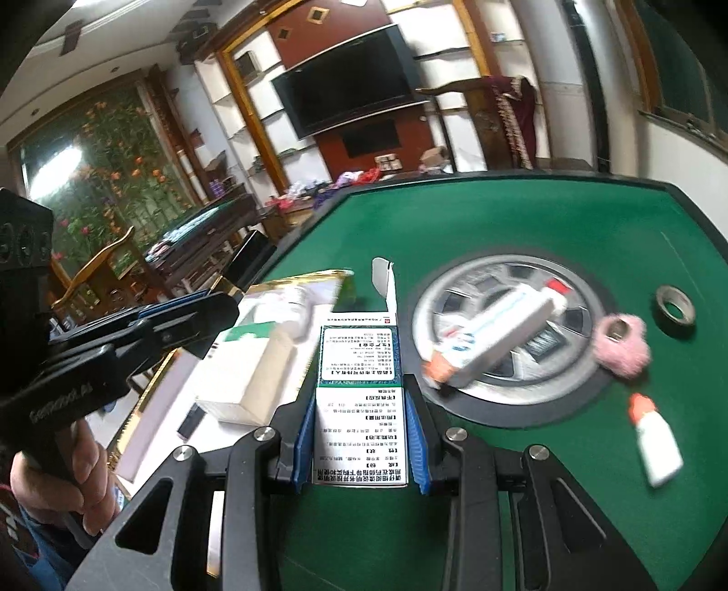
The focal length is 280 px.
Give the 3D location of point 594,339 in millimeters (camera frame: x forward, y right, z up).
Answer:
(177, 200, -27)

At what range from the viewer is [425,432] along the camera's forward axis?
0.077 metres

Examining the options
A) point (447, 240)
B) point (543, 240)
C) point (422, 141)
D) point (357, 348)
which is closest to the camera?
point (357, 348)

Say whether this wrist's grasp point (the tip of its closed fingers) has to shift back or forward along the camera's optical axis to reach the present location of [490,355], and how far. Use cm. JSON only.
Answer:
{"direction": "forward", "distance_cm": 7.1}

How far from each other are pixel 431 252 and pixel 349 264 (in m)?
0.121

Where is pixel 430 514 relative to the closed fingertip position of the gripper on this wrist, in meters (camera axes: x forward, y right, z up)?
(0.010, 0.043, -0.095)

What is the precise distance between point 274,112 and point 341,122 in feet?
2.617

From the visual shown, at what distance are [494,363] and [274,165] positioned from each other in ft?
9.766

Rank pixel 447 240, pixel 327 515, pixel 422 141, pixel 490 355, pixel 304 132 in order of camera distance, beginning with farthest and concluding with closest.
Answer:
pixel 304 132, pixel 422 141, pixel 447 240, pixel 490 355, pixel 327 515

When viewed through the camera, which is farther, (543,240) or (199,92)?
(199,92)

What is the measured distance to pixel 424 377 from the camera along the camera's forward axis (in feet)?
0.728

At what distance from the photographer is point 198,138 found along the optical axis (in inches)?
100.59

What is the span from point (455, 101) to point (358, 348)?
2234mm

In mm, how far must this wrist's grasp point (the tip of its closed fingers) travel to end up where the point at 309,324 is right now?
203

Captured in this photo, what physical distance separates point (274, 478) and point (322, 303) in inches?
11.14

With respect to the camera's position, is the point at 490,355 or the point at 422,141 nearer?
the point at 490,355

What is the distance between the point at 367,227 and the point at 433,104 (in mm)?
799

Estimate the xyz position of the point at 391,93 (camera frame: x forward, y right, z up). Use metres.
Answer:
(1.630, 0.235, 1.598)

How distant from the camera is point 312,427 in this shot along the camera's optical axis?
0.302 ft

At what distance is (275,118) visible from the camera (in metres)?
2.206

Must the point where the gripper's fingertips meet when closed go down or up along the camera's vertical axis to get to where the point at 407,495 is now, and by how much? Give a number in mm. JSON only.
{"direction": "down", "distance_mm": 88}

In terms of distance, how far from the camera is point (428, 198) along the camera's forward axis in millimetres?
510

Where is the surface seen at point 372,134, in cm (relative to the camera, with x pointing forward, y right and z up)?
(203.2, 10.5, 146.0)

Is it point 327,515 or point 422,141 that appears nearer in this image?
point 327,515

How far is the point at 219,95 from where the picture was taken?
6.722 ft

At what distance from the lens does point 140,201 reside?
213.0cm

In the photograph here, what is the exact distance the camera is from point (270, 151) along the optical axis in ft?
8.103
